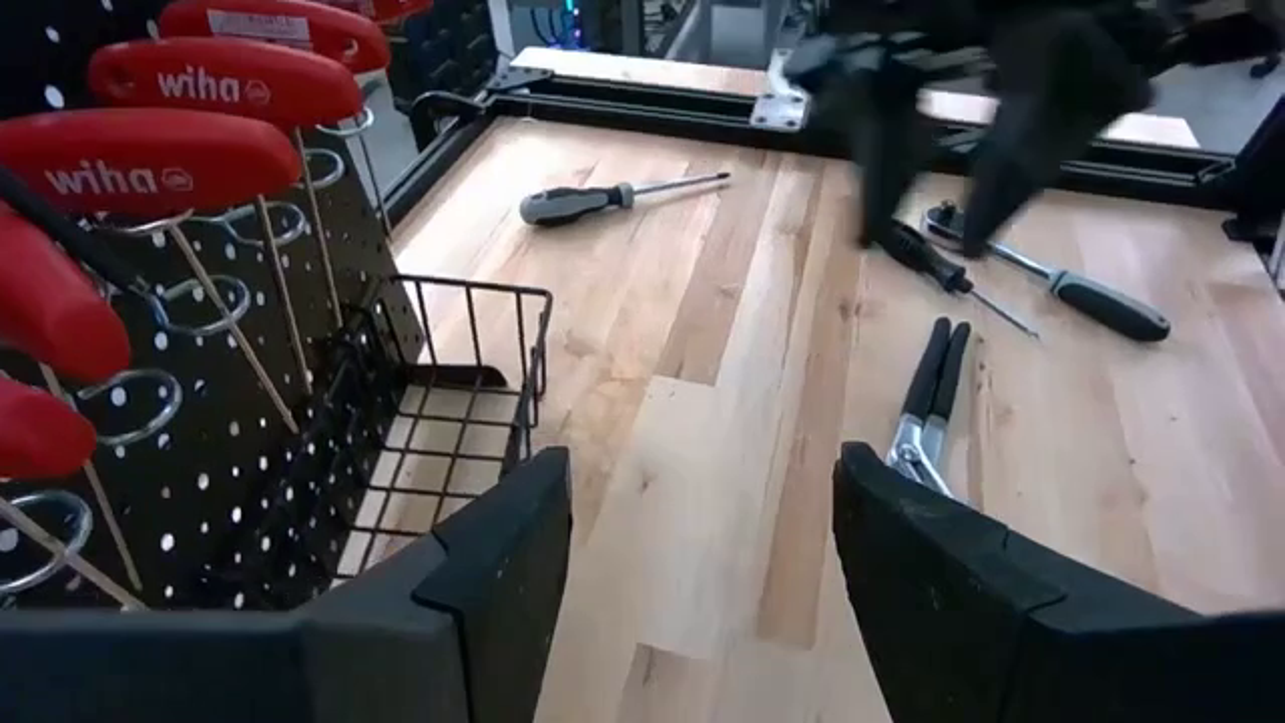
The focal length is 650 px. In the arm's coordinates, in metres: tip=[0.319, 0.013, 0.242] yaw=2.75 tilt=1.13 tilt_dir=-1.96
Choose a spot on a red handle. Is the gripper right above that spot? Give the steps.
Red handle: pixel (149, 161)
Spot straight below the gripper: below the image
Offset right in the image ≈ -0.133 m
Offset up in the image ≈ 0.087 m
Image right, in the arm's axes = (cos(yaw), sin(yaw)) = (cos(2.75), sin(2.75)) = (-0.924, 0.382)
Image up, in the arm's axes = (-sin(yaw), cos(yaw)) = (-0.382, -0.924)
Move = offset right × image right + offset up × image up = -0.133 × (-0.924, 0.382) + 0.087 × (-0.382, -0.924) = (0.090, -0.131) m
New position = tip + move = (0.319, 0.013) + (0.090, -0.131) = (0.409, -0.118) m
Distance to move = √(0.090² + (-0.131)²) = 0.159 m
Lined up (within 0.02 m)? 0.159 ≥ 0.02, so no
